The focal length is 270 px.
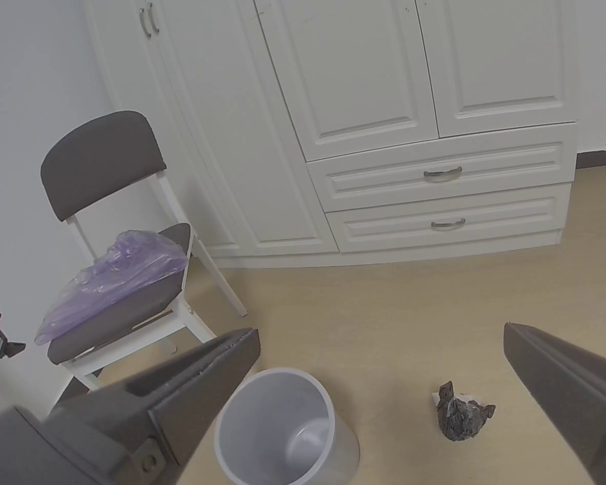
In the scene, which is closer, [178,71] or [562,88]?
[562,88]

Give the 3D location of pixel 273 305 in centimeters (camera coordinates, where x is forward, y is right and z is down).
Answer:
(103.4, -11.3, 23.7)

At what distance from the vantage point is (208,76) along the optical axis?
731 millimetres

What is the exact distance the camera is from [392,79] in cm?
55.1

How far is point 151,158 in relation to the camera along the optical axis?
0.705 m

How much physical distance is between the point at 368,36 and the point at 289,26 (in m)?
0.212

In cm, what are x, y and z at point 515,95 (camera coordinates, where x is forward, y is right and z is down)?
(44.3, 50.3, -35.0)

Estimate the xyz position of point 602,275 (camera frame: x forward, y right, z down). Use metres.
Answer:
(0.479, 0.870, 0.147)

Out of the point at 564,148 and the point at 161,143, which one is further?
the point at 161,143

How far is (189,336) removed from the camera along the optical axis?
1065 millimetres

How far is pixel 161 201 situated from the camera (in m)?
1.195

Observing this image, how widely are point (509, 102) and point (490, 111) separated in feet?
0.179

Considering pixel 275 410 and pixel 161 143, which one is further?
pixel 161 143

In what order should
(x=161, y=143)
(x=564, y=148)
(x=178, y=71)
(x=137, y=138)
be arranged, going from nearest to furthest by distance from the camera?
(x=564, y=148) < (x=137, y=138) < (x=178, y=71) < (x=161, y=143)

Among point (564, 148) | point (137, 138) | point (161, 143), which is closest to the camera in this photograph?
point (564, 148)

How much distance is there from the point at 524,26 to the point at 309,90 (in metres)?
0.575

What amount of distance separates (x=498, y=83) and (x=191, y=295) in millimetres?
1451

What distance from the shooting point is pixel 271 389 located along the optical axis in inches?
21.10

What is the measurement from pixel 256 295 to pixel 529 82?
1172mm

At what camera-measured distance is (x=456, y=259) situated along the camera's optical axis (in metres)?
0.830

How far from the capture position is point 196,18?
62.2 centimetres

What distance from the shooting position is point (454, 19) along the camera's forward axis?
400 mm

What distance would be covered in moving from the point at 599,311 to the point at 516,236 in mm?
355
